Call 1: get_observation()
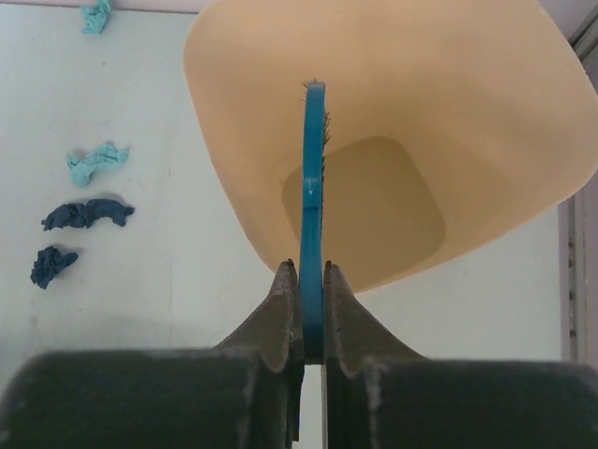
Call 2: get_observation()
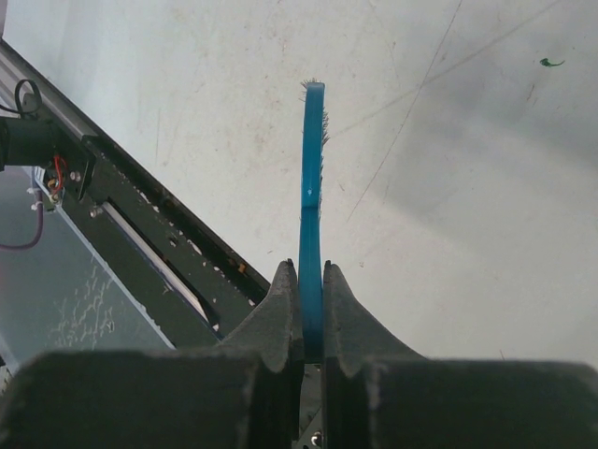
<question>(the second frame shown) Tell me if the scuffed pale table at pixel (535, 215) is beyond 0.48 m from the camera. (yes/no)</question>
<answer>No</answer>
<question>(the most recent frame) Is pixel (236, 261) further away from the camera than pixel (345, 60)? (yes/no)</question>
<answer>Yes</answer>
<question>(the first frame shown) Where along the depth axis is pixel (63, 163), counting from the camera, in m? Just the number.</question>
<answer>0.535</answer>
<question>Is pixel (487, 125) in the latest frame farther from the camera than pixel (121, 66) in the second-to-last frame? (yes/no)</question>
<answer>No</answer>
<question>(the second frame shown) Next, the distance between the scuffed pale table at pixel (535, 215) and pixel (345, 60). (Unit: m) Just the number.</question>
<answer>0.178</answer>
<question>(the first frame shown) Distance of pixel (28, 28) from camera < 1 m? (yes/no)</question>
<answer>Yes</answer>
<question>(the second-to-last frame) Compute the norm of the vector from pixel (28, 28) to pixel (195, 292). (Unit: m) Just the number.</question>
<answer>0.463</answer>
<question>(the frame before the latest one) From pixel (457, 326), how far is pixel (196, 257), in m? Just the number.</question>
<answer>0.309</answer>
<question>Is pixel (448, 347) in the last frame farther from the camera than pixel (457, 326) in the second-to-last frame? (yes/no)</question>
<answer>No</answer>
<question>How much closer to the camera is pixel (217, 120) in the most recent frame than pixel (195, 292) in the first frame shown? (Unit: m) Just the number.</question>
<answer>0.080</answer>
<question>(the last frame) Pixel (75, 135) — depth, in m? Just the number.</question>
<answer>0.545</answer>
